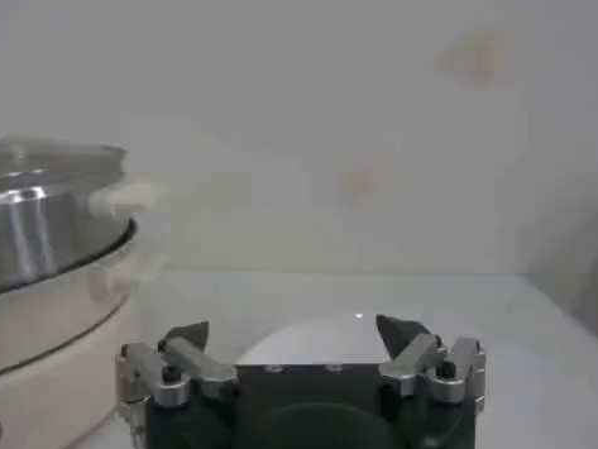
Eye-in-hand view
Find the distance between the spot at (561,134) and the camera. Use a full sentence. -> The camera sees the spot at (561,134) at a depth of 59.0 cm.
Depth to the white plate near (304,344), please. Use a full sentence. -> The distance between the lens and the white plate near (304,344) is 43.1 cm.
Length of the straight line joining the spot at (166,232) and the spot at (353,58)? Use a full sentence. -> The spot at (166,232) and the spot at (353,58) are 39.6 cm apart.
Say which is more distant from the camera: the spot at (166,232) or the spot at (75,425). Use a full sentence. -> Comparing the spot at (75,425) and the spot at (166,232), the more distant object is the spot at (166,232).
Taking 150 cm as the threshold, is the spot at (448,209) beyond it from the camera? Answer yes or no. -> No
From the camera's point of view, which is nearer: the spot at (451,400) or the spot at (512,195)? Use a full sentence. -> Between the spot at (512,195) and the spot at (451,400), the nearer to the camera turns out to be the spot at (451,400).
